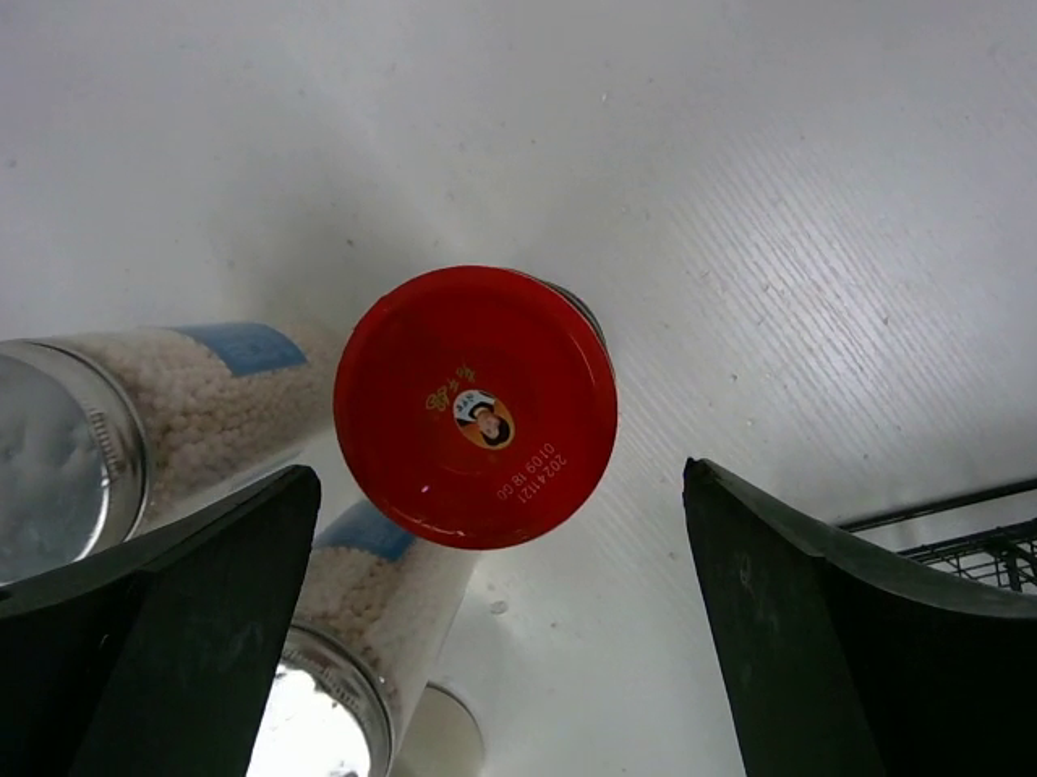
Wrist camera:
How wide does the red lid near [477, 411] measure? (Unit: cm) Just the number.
6.4
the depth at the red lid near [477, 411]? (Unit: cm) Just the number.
14.3
